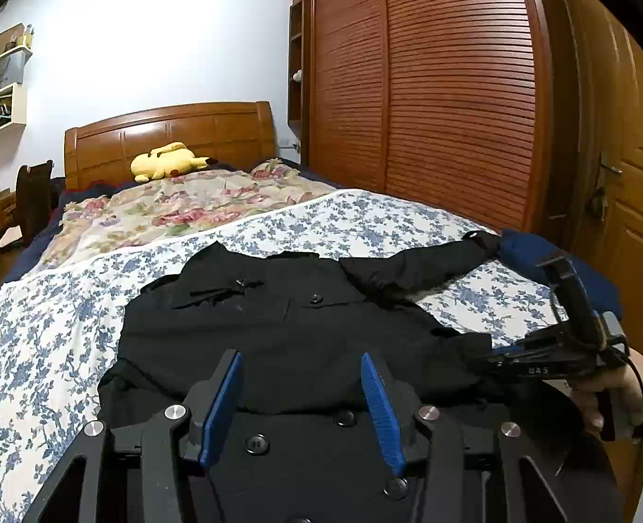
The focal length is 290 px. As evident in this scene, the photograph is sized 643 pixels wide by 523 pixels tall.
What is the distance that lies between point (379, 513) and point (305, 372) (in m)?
0.183

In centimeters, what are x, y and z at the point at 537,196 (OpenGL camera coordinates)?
(63.9, 20.6, -66.3)

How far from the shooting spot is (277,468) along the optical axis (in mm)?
195

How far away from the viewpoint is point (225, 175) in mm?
1389

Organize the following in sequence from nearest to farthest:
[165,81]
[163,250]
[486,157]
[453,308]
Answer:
[453,308] → [163,250] → [486,157] → [165,81]

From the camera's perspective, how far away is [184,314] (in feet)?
1.245

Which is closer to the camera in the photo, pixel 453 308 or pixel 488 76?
pixel 453 308

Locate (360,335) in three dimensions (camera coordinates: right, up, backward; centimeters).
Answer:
(5.4, -10.1, -38.3)

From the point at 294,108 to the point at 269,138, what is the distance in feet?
0.951

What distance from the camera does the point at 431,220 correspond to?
756 millimetres

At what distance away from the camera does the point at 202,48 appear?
139.7cm

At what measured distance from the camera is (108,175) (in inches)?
50.80

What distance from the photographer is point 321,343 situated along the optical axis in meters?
0.367

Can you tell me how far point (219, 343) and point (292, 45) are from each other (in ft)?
6.840

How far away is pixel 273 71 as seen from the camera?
5.575 feet

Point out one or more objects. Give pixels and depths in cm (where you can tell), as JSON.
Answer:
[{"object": "wooden slatted wardrobe", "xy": [427, 89], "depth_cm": 87.3}, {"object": "yellow plush toy", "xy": [167, 159], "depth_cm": 135.5}, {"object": "large black buttoned coat", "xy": [282, 328], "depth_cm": 39.3}, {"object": "dark blue cushion", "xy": [539, 253], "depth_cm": 50.9}, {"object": "blue-flowered bedspread", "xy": [43, 328]}]

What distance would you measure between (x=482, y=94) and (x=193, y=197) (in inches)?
47.10

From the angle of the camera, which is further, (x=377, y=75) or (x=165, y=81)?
(x=165, y=81)
